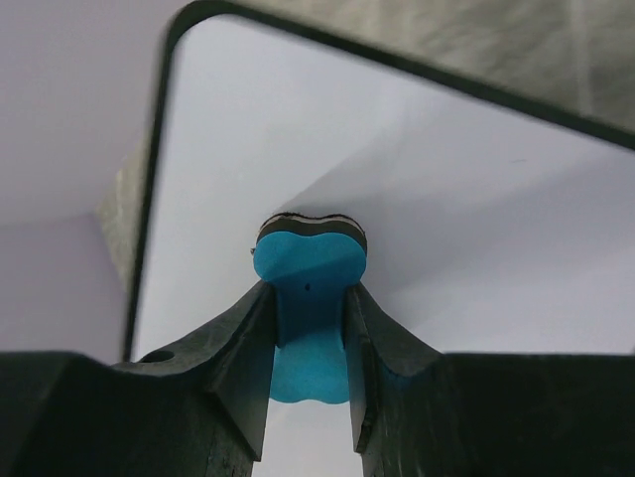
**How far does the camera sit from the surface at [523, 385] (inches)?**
Approximately 1.3 inches

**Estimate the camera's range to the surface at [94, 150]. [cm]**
Approximately 48.2 centimetres

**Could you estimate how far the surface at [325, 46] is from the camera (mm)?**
Approximately 119 millimetres

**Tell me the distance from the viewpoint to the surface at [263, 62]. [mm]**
Approximately 122 millimetres

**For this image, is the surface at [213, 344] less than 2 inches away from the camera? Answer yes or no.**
No

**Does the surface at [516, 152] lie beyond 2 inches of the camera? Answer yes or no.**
Yes

